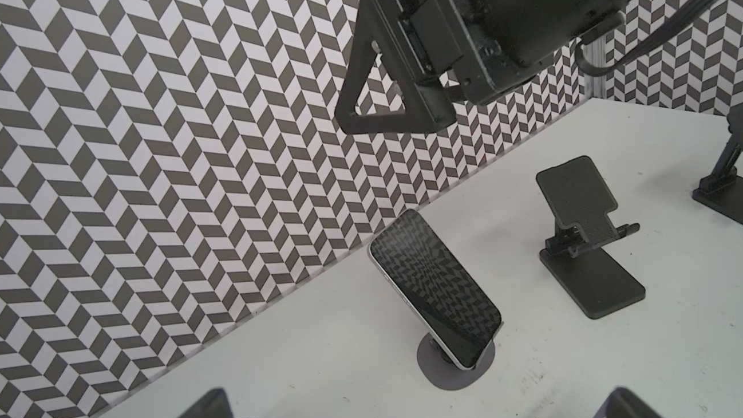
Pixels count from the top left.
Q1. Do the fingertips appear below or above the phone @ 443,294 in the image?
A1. below

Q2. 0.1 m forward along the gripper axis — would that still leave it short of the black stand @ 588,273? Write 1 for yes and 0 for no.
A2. 1

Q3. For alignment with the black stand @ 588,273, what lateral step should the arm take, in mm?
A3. right 213 mm

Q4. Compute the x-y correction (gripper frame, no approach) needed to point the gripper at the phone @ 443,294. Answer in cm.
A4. right 3.9 cm; down 17.0 cm

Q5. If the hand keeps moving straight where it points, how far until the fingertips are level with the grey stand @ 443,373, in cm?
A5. roughly 21.0 cm

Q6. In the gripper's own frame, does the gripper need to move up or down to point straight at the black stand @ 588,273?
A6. down

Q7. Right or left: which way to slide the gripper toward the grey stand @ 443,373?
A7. right

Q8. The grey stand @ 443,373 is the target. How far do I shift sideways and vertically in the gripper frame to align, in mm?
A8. right 42 mm; down 261 mm

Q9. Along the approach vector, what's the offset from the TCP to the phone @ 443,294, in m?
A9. roughly 0.220 m

